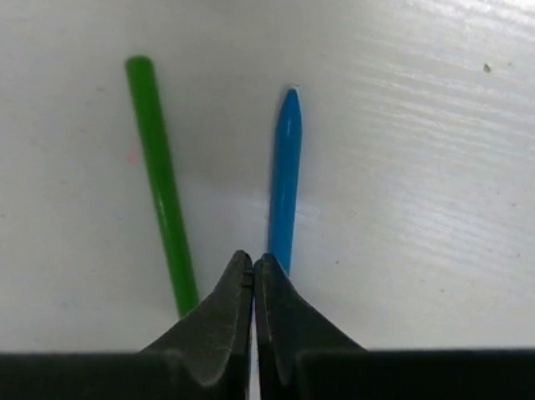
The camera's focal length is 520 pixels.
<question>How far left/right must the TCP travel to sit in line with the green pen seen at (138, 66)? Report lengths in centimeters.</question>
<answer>left 3.5 centimeters</answer>
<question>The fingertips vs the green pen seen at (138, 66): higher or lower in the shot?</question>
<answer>lower</answer>
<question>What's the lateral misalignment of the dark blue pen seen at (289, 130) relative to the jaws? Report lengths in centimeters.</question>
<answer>right 1.2 centimeters</answer>
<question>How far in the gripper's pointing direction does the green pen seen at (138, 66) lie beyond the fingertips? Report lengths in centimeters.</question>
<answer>about 5.0 centimeters</answer>
